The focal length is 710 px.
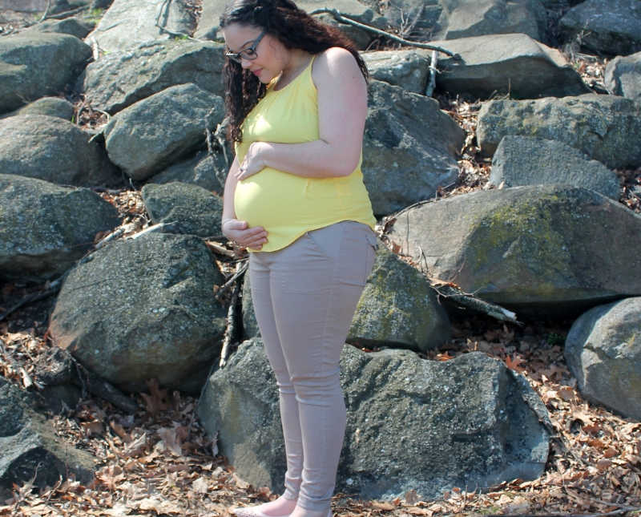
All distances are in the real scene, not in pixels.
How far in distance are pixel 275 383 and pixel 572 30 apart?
6926 millimetres

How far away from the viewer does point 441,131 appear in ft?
23.2

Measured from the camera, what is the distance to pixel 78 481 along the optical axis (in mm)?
4070

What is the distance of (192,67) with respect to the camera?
7.72 meters

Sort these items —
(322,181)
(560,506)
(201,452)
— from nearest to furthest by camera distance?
(322,181) < (560,506) < (201,452)

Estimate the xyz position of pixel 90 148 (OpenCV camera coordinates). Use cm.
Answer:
(-224, -107, 689)

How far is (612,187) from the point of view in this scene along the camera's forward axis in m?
6.30

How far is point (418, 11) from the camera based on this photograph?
9.02 metres

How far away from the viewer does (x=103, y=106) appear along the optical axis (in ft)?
25.5

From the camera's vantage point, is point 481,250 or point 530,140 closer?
point 481,250

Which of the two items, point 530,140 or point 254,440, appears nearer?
point 254,440

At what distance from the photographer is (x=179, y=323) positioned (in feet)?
16.3

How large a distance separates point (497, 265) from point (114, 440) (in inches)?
115

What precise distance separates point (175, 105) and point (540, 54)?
3.91 metres

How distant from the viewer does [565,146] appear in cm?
650

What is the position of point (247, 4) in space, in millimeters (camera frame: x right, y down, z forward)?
(-308, -1079, 2998)

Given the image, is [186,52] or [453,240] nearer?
[453,240]

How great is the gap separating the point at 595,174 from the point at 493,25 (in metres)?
3.33

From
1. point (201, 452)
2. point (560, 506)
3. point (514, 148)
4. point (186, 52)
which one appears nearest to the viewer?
point (560, 506)

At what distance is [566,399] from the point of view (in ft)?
15.5

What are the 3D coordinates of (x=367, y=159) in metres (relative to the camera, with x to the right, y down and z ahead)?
(0.43, -0.91, 6.46)

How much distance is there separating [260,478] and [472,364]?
1448 mm

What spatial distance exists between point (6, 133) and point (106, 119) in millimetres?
1173
